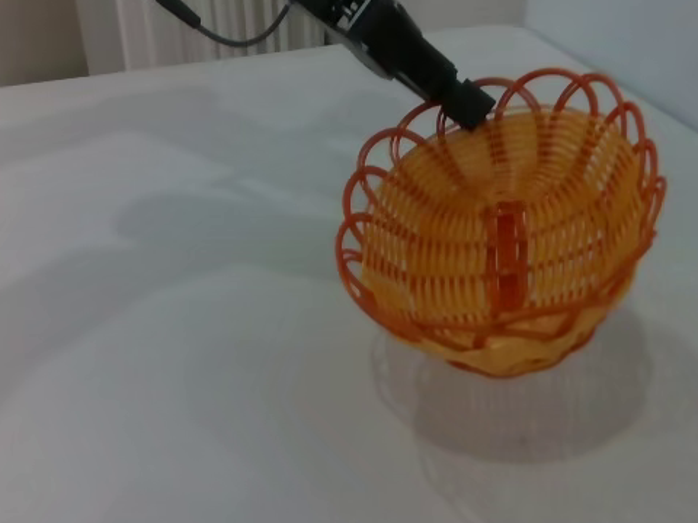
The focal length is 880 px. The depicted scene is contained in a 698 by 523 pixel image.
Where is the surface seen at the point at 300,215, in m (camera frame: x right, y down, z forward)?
(-0.029, -0.028, 0.529)

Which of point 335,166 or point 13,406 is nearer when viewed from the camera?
point 13,406

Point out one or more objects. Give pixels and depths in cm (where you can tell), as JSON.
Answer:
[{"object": "radiator", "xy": [265, 19]}, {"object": "basket", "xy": [500, 240]}, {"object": "beige pot", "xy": [6, 2], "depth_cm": 186.6}]

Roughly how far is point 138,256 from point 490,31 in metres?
0.460

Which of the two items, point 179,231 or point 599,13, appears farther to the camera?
point 599,13

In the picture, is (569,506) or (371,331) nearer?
(569,506)

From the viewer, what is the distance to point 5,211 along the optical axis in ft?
1.766

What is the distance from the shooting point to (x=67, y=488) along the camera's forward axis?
1.124 feet

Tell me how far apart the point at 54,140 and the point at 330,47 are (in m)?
0.273

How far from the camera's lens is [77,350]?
1.370ft

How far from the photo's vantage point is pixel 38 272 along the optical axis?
478 millimetres

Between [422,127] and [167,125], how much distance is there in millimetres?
187

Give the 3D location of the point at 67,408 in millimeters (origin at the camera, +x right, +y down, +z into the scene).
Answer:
(-124, 65, 383)

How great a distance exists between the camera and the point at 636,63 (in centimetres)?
68.0

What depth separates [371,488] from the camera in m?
0.341

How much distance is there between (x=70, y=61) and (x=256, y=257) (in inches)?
64.96

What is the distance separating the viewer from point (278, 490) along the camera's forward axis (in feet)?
1.118

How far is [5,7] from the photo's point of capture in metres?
1.871
